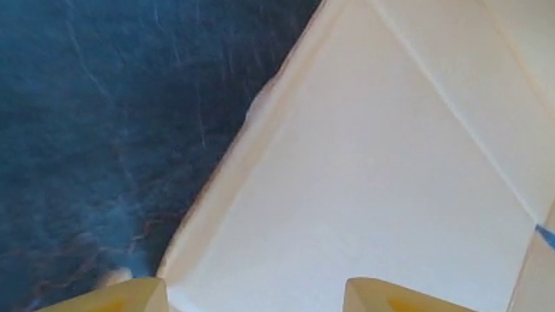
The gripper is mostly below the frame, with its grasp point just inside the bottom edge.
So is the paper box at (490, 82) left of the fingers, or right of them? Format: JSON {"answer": "right"}
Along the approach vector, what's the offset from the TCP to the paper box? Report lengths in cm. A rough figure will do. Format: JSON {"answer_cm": 12}
